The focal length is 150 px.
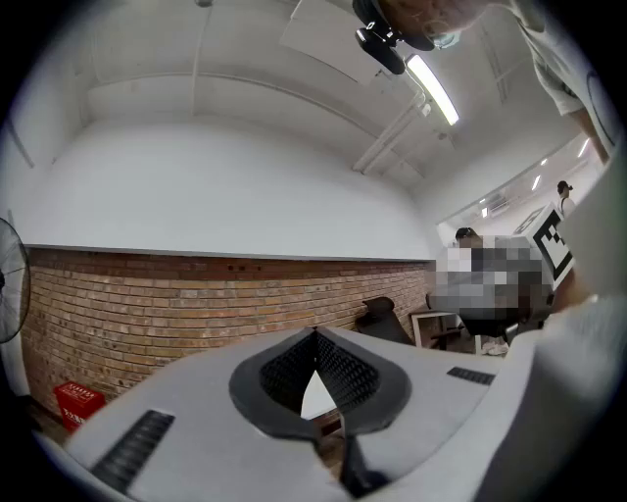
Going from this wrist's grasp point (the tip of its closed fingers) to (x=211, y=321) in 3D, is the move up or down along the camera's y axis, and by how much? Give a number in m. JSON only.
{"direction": "down", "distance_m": 0.373}

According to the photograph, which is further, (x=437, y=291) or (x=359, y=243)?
(x=437, y=291)

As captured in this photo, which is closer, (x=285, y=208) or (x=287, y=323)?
(x=287, y=323)

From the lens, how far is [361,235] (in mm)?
1422

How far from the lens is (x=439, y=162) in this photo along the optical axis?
2.096 metres

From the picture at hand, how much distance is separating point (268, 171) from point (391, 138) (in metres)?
1.748

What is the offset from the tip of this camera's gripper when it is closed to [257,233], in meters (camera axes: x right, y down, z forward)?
(-0.389, -0.169, 0.836)

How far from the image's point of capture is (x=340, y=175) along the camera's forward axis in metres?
1.670

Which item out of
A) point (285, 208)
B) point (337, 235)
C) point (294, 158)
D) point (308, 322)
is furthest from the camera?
point (294, 158)

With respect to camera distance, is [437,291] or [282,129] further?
[437,291]

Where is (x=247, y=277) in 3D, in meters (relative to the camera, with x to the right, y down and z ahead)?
(-0.456, 0.184, 0.947)

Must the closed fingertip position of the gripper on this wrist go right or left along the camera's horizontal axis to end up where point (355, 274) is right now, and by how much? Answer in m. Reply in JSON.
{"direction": "right", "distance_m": 0.383}

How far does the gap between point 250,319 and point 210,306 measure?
0.872ft

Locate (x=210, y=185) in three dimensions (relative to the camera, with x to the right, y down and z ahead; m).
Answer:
(-0.763, -0.479, 0.900)

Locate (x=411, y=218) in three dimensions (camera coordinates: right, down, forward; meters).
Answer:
(1.705, -0.576, 2.276)

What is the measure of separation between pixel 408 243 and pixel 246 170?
209.7 cm

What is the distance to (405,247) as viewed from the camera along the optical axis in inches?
69.15

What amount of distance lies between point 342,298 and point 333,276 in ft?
0.682

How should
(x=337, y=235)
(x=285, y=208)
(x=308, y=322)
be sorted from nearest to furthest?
(x=308, y=322), (x=285, y=208), (x=337, y=235)

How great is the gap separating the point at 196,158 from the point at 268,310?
1.347 m

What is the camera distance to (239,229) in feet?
2.950

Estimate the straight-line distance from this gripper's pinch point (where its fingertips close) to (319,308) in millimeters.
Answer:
1058

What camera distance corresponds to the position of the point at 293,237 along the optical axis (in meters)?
1.061

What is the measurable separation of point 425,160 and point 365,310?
9.707 feet

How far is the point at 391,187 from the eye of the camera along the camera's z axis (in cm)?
233.1

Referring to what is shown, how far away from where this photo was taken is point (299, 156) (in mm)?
1470

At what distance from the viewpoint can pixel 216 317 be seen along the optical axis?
76.5 cm
